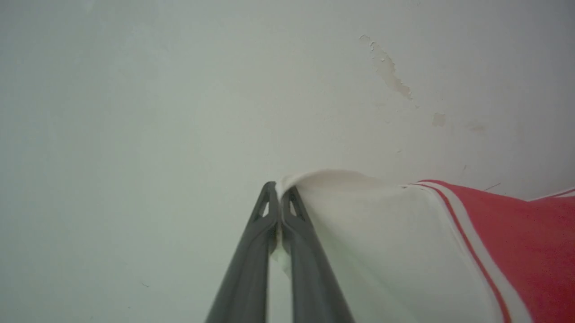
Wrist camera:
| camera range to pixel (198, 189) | 282 mm |
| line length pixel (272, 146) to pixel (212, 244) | 148 mm |
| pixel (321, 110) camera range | 275 mm |
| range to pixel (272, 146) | 276 mm |
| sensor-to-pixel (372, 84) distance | 273 mm |
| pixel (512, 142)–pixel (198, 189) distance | 398 mm |
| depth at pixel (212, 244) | 284 mm |
